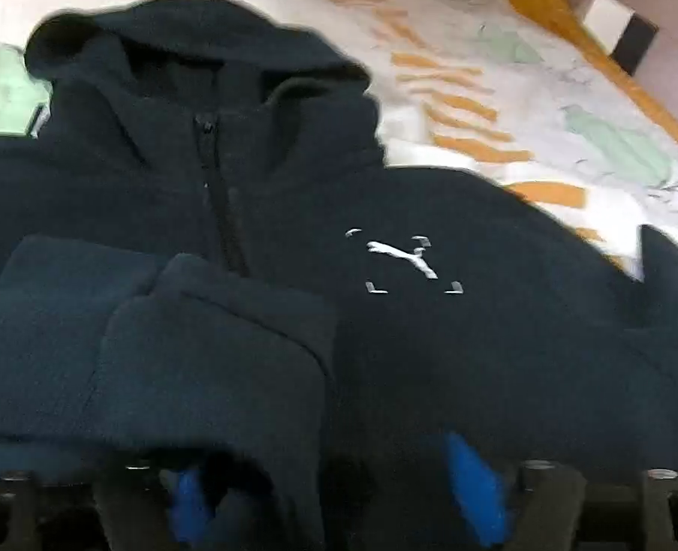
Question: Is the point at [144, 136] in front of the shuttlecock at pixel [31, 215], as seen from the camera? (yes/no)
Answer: I'd need a view that shows the shuttlecock, and this one doesn't.

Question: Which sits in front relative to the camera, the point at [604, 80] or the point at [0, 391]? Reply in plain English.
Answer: For the point at [604, 80] versus the point at [0, 391], closer to the camera is the point at [0, 391].

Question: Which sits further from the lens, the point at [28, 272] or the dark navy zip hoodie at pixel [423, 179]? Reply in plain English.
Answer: Between the dark navy zip hoodie at pixel [423, 179] and the point at [28, 272], the object deeper in the scene is the dark navy zip hoodie at pixel [423, 179].

